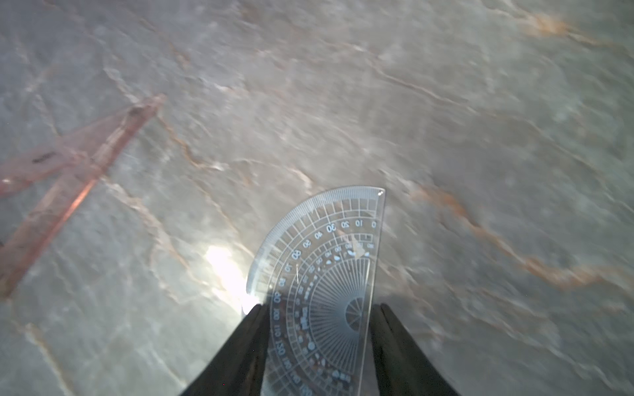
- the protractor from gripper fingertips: 18 millimetres
